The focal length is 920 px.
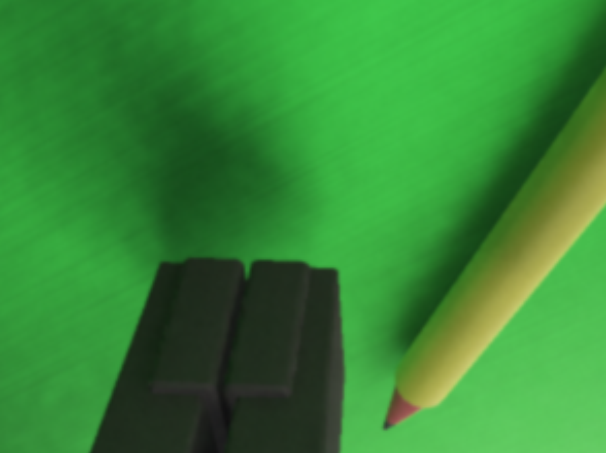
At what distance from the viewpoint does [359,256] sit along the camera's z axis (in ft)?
0.421

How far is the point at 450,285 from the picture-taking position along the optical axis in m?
0.142

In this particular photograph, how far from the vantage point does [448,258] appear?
13.4 centimetres

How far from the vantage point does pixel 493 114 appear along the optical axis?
4.13 inches

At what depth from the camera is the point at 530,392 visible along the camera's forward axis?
19.6 cm

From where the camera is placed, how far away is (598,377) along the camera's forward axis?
7.79 inches
